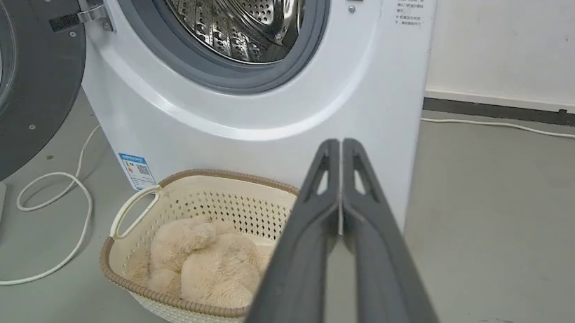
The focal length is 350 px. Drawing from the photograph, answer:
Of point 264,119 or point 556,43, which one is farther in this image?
point 556,43

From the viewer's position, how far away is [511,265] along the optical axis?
612mm

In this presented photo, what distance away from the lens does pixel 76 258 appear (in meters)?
0.759

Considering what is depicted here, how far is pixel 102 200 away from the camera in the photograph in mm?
884

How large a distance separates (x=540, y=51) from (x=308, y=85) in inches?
27.61

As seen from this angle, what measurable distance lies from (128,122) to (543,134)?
1022 mm

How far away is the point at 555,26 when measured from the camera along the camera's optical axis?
2.412ft

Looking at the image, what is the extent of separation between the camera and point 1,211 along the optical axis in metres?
0.897

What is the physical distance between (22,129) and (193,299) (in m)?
0.359

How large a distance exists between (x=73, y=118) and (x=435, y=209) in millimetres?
1165

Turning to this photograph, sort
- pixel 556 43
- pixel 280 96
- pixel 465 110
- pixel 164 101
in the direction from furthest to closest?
1. pixel 465 110
2. pixel 556 43
3. pixel 164 101
4. pixel 280 96

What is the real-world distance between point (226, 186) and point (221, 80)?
0.208 meters

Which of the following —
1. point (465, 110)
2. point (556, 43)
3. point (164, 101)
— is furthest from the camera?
point (465, 110)

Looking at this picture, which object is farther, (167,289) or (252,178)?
(252,178)

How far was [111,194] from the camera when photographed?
89.6cm

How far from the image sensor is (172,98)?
0.627 meters

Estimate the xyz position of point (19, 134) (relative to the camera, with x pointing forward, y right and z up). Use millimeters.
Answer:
(552, -394, 41)

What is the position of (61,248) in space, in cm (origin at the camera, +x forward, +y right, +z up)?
(78.3, -46.3, -17.7)

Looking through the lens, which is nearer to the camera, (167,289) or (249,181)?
(167,289)

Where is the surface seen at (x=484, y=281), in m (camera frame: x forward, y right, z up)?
(0.599, 0.354, -0.218)

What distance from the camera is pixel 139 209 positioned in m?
0.843

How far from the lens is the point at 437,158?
85.7 centimetres

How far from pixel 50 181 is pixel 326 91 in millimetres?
828
